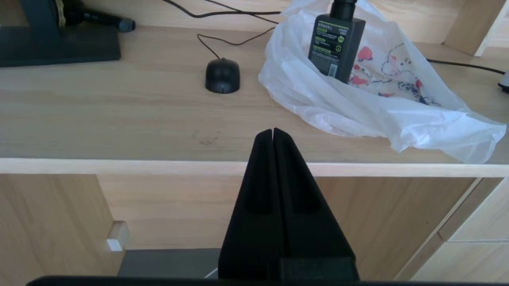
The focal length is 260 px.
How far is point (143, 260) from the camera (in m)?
1.019
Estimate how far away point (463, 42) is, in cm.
61.1
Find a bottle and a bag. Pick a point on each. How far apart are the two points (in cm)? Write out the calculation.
Bottle: pixel (334, 44), depth ≈ 34.3 cm
Bag: pixel (374, 79), depth ≈ 41.8 cm
Difference across the image ≈ 9.5 cm
Depth difference = 41.8 - 34.3 = 7.5 cm
Straight-line distance = sqrt(difference across the image^2 + depth difference^2) = sqrt(9.5^2 + 7.5^2) = 12.1 cm
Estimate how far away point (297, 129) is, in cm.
29.1
